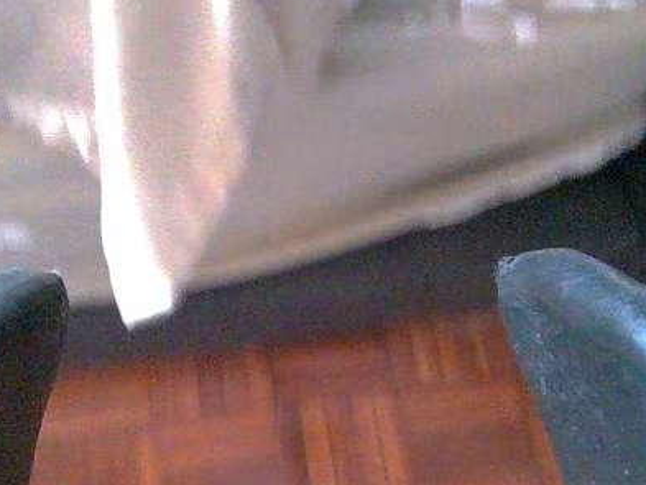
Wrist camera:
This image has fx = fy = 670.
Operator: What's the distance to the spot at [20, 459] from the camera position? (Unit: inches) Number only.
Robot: 3.2
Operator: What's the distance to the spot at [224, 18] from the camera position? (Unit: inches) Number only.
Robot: 9.1
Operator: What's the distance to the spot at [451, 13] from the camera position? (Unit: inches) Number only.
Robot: 12.8
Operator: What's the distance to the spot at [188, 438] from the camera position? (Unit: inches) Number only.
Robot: 27.2
